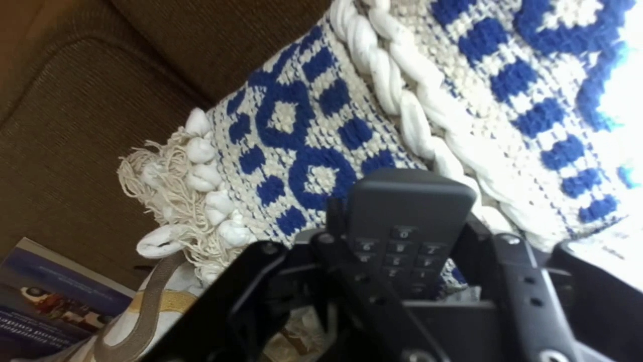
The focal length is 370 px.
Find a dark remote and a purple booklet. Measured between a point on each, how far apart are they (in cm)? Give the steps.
Dark remote: at (409, 205), depth: about 13.3 cm
Purple booklet: at (61, 300), depth: about 48.0 cm
Offset in the image plane: about 40.0 cm
Depth offset = 48.0 - 13.3 = 34.7 cm
Straight-line distance = sqrt(offset in the image plane^2 + depth offset^2) = sqrt(40.0^2 + 34.7^2) = 53.0 cm
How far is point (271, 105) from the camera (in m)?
0.214
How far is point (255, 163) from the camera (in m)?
0.221
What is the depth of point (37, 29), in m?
0.325
